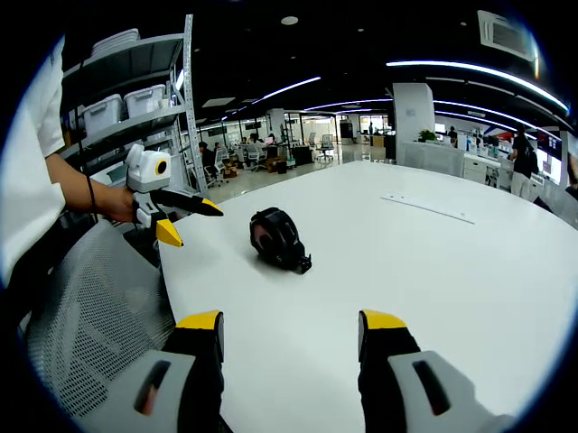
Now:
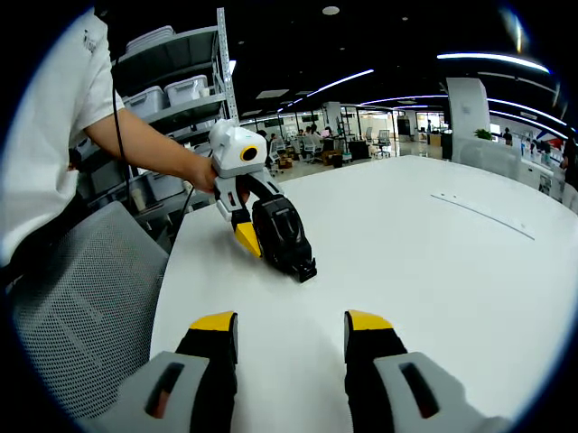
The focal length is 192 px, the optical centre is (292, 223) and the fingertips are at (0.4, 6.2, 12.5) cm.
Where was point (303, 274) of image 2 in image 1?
[303, 267]
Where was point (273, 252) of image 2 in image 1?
[276, 253]
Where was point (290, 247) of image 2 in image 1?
[289, 248]
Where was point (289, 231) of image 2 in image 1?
[291, 235]
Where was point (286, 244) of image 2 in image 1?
[287, 245]
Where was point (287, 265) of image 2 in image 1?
[289, 262]
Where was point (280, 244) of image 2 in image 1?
[283, 246]
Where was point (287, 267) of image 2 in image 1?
[290, 264]
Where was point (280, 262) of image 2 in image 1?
[283, 260]
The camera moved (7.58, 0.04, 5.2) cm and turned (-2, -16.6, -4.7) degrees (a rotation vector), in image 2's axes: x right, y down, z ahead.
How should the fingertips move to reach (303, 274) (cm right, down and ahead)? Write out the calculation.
Same point in image 1: (303, 267)
Lens distortion: small
Corrected for the turn = (303, 267) rotated by (2, 16.6, 4.7) degrees = (357, 265)
Disparity in x = 357 - 303 = 54 px
Pixels from centre = 357 - 292 = 65 px
Depth = (focal length · move right - pixels from centre · move ahead) / disparity = (192 · 7.58 - 65 · 5.2) / 54 = (1455.36 - 338) / 54 = 1117.36 / 54 = 20.7 cm
Right of the camera ≈ 1.2 cm
Down from the camera ≈ 5.7 cm
Offset = (right, down, depth) - fingertips = (1.2, 5.7, 20.7) - (0.4, 6.2, 12.5) = (0.8, -0.5, 8.2) cm
Between the fingers? no
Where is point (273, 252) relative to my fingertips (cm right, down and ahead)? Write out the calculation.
Same point in image 1: (276, 253)
Lens distortion: small
Corrected for the turn = (276, 253) rotated by (2, 16.6, 4.7) degrees = (330, 247)
Disparity in x = 330 - 273 = 57 px
Pixels from centre = 330 - 292 = 38 px
Depth = (focal length · move right - pixels from centre · move ahead) / disparity = (192 · 7.58 - 38 · 5.2) / 57 = (1455.36 - 197.6) / 57 = 1257.76 / 57 = 22.1 cm
Right of the camera = (x - centre x) · depth / focal length = (273 - 292) · 22.1 / 192 = -2.2 cm
Down from the camera = (y - centre y) · depth / focal length = (252 - 223) · 22.1 / 192 = 3.3 cm
Offset = (right, down, depth) - fingertips = (-2.2, 3.3, 22.1) - (0.4, 6.2, 12.5) = (-2.6, -2.9, 9.6) cm
Between the fingers? no
